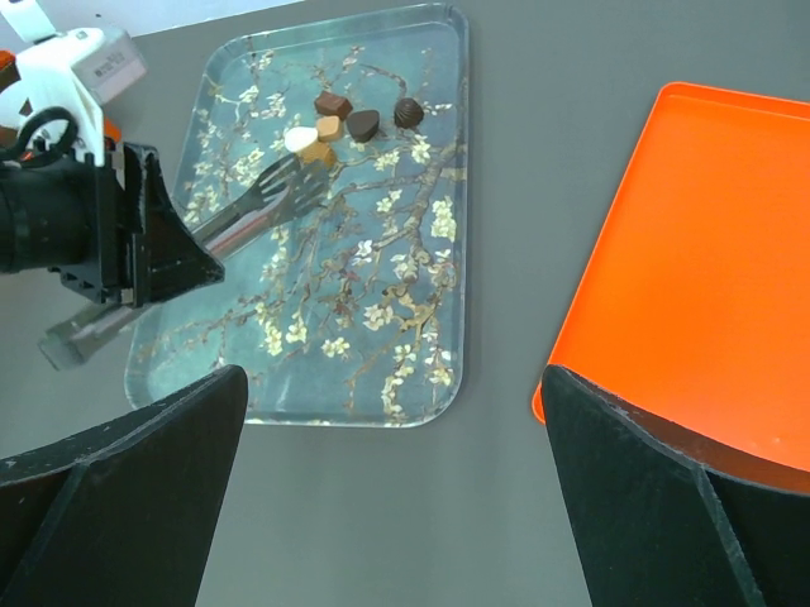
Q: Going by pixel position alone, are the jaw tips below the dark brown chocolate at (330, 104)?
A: Yes.
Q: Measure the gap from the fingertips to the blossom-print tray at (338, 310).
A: I estimate 11.5 in.
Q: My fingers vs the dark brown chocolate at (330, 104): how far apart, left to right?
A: 2.8 in to the left, roughly.
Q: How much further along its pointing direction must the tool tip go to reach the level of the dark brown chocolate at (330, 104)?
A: About 15.8 in.
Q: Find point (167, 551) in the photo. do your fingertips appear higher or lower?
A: In the photo, the fingertips appear higher than point (167, 551).
